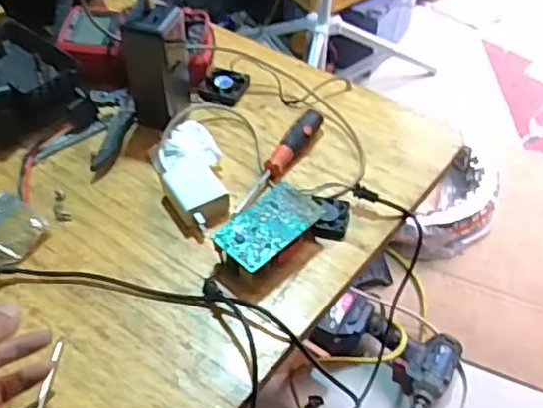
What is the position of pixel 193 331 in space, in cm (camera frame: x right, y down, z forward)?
(-6.9, 11.2, 52.7)

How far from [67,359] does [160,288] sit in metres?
0.10

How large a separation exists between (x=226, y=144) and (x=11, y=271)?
0.26 metres

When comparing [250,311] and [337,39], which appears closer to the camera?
[250,311]

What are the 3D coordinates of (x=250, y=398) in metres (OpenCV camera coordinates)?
(-0.018, 0.159, 0.490)

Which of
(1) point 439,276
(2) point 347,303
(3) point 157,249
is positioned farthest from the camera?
(1) point 439,276

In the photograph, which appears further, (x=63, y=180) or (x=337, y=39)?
(x=337, y=39)

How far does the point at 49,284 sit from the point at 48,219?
7.6 centimetres

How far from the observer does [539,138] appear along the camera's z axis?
1.48 m

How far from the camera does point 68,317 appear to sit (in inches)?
20.99

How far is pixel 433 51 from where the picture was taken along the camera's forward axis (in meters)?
1.70

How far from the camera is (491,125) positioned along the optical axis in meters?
1.53

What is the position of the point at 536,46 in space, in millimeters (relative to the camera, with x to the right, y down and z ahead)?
(691, -409, 1719)

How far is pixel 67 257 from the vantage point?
577mm

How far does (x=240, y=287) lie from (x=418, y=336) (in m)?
0.67

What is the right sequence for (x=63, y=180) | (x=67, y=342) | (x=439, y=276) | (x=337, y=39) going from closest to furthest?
(x=67, y=342), (x=63, y=180), (x=439, y=276), (x=337, y=39)

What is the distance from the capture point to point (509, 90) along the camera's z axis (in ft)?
5.26

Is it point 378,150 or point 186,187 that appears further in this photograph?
point 378,150

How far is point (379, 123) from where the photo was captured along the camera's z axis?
2.346 ft

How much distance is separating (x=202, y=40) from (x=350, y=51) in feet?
2.81

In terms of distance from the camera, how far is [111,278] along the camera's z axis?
1.843 ft

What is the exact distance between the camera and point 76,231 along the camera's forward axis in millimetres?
598

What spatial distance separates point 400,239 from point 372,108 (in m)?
0.55
